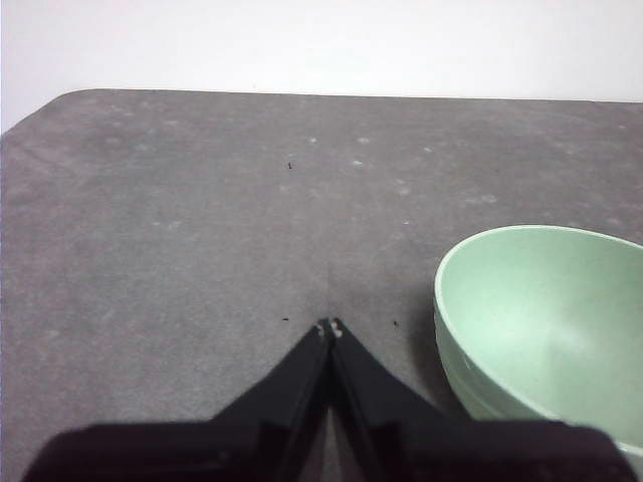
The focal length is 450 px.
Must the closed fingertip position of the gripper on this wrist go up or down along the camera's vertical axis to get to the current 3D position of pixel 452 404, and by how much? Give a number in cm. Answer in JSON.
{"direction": "down", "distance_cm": 6.2}

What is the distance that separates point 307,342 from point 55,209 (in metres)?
0.388

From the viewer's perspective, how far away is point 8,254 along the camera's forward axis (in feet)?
1.159

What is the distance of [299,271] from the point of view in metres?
0.352

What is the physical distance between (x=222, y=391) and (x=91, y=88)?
656 mm

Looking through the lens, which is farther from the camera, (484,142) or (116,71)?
(116,71)

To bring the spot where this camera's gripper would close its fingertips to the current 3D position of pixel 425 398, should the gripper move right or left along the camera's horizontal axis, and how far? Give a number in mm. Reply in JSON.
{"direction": "right", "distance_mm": 54}

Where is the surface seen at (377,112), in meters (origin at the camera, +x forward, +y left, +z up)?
(0.686, -0.072, 0.194)

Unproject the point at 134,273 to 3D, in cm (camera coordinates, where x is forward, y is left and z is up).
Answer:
(34.1, 14.5, -2.4)

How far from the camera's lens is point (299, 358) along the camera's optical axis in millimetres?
103

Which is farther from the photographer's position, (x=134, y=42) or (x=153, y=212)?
(x=134, y=42)

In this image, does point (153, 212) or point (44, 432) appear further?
point (153, 212)

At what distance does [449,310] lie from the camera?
0.238m

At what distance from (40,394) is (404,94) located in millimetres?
670

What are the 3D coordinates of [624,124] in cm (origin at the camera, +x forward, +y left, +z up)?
(68.2, -44.0, 17.6)

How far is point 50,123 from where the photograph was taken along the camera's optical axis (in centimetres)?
59.5

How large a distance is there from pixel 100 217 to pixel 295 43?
17.50 inches

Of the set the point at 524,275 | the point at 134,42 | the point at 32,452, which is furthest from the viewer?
the point at 134,42

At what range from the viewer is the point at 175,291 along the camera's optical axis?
32.6cm

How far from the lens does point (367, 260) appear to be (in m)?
0.368

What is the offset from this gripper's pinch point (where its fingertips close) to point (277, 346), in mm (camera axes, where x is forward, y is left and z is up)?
(163, 33, -37)

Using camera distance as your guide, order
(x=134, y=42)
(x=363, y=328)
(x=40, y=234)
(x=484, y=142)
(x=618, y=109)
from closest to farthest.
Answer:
(x=363, y=328)
(x=40, y=234)
(x=484, y=142)
(x=134, y=42)
(x=618, y=109)

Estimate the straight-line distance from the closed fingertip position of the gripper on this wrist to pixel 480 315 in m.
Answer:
0.177

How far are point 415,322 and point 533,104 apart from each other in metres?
0.586

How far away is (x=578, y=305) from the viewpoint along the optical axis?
0.918ft

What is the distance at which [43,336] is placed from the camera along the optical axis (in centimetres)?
28.5

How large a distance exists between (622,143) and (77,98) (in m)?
0.775
